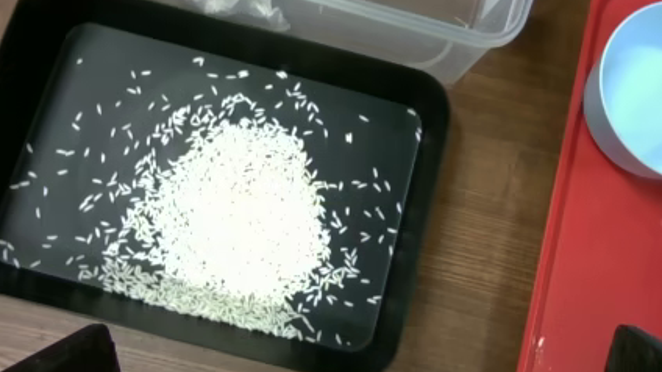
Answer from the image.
### Estimate the real-world distance between point <614, 205> and point <341, 111>. Answer in centimetres.
My estimate is 20 centimeters.

### Let me know the depth of point <305, 114>. Answer in centimetres.
Looks like 34 centimeters.

### So how far is point <241, 14> from point <195, 304> (centimetres)?
19 centimeters or so.

### What's the camera depth reading for point <341, 111> (centimetres)?
Maybe 34 centimeters.

### Quick check: how far is point <158, 207> from point <425, 135> (centimetres)?
Roughly 18 centimeters in a straight line.

### i need the depth for point <614, 205>
Answer in centimetres.
About 33 centimeters.

### At what distance from the camera does point <425, 135> appear (centimetres)?
It's roughly 34 centimeters from the lens.

